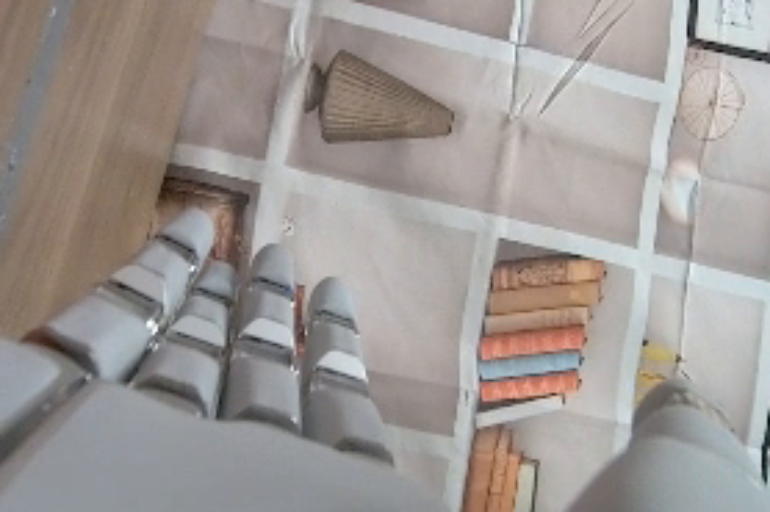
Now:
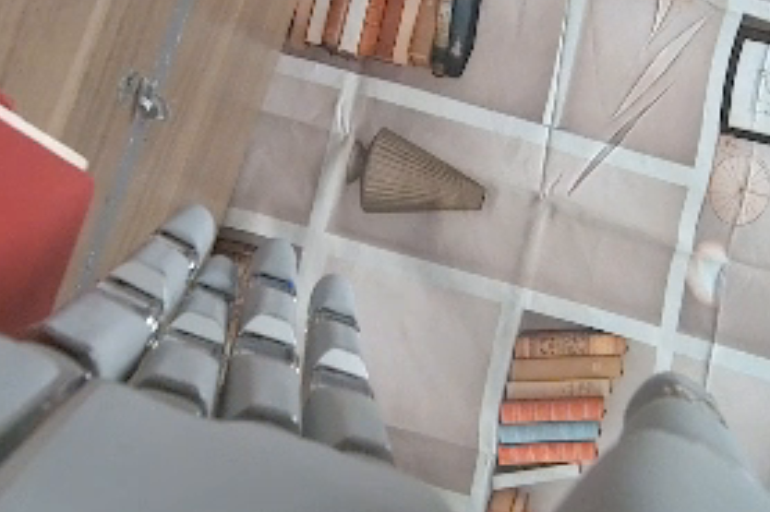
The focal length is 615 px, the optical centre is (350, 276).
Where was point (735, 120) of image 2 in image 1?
[702, 31]
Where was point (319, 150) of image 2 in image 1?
[274, 77]
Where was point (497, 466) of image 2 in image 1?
[479, 403]
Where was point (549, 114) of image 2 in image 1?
[516, 31]
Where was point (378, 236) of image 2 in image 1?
[342, 168]
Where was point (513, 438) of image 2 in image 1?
[495, 374]
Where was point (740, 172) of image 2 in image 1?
[710, 86]
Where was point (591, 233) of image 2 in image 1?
[564, 155]
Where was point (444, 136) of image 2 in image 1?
[407, 58]
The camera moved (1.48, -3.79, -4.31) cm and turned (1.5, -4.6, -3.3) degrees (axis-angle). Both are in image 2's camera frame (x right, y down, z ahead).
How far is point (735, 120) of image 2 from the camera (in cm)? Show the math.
Match in image 1: (702, 31)
Lens distortion: small, but non-square pixels can throw off triangulation
Depth by eye ≈ 60.8 cm
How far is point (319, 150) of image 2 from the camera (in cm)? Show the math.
Match in image 1: (274, 77)
Lens distortion: small, but non-square pixels can throw off triangulation
Depth by eye ≈ 58.9 cm
